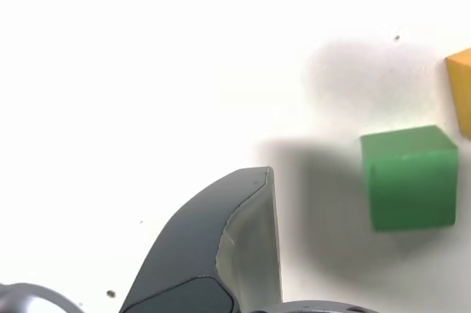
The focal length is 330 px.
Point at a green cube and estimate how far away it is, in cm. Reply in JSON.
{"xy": [410, 164], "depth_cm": 14.8}
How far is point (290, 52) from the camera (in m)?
0.173
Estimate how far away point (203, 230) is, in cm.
8.8
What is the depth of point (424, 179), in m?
0.150
